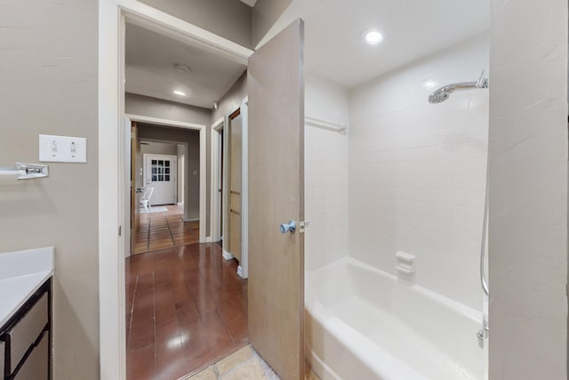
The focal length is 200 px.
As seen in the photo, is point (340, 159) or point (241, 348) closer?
point (241, 348)

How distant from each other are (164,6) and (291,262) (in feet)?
5.42

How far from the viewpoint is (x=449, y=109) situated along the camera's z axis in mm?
1429

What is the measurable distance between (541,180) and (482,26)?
1597 millimetres

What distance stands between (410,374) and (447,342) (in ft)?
2.49

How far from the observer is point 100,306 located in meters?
0.97

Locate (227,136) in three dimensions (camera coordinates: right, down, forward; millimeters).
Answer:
(-826, -768, 2834)

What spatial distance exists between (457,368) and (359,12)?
230 cm

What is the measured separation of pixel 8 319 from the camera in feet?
1.91

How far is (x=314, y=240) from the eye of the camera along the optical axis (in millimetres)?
1846

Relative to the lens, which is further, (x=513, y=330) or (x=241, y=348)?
(x=241, y=348)

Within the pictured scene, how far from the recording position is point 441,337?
1377 millimetres

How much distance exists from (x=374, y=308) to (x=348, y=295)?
240 millimetres

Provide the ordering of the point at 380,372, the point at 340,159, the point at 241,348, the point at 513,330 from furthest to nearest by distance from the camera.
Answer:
the point at 340,159
the point at 241,348
the point at 380,372
the point at 513,330

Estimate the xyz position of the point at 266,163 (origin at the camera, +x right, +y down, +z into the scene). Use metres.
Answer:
(-0.11, -0.17, 1.23)

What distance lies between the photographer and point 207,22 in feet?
4.31

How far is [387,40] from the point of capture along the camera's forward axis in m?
1.40

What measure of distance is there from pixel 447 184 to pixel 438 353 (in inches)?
46.6

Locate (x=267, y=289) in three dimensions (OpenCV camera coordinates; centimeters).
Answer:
(-11, 63, 124)

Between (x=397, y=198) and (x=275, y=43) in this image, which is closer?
(x=275, y=43)

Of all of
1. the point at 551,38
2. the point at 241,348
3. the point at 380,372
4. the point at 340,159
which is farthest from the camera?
the point at 340,159

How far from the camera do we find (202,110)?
11.6 feet

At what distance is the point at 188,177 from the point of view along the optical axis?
4.91 m
